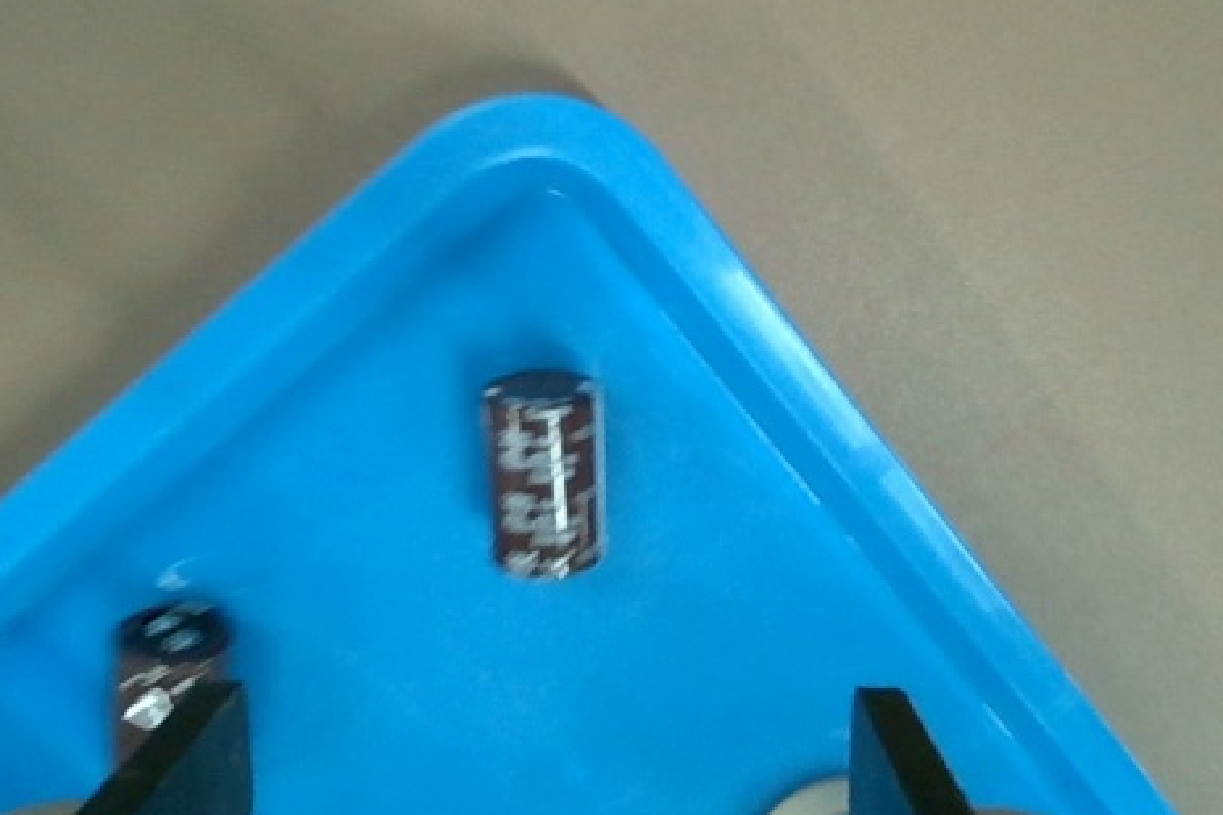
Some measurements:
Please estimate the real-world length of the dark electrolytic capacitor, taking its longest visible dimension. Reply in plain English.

Probably 0.05 m.

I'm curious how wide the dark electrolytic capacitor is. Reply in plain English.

It's about 0.03 m across.

